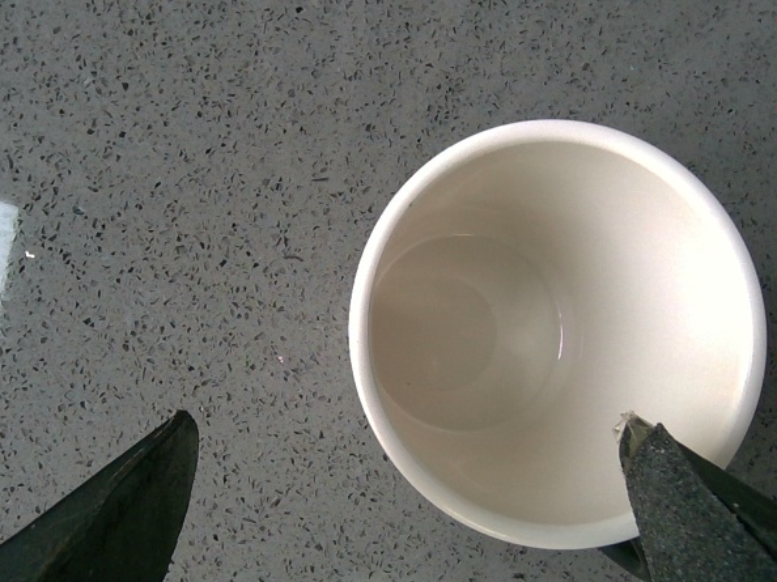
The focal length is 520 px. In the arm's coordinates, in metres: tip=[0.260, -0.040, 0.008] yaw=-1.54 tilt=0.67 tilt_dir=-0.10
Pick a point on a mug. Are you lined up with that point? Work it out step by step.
Mug: at (555, 281)
Going straight down, the gripper lands at: (394, 428)
Error right in the picture ≈ 0.074 m
Error up in the picture ≈ 0.050 m
Picture right, in the arm's axes = (cos(yaw), sin(yaw)) = (cos(-1.54), sin(-1.54)) = (0.031, -1.000)
Picture up, in the arm's axes = (-sin(yaw), cos(yaw)) = (1.000, 0.031)
Move = error right × picture right + error up × picture up = 0.074 × (0.031, -1.000) + 0.050 × (1.000, 0.031) = (0.052, -0.072) m
New position = tip + move = (0.260, -0.040) + (0.052, -0.072) = (0.312, -0.112) m
Length of the move = √(0.052² + (-0.072)²) = 0.089 m
Lined up (within 0.02 m)? 0.089 ≥ 0.02, so no
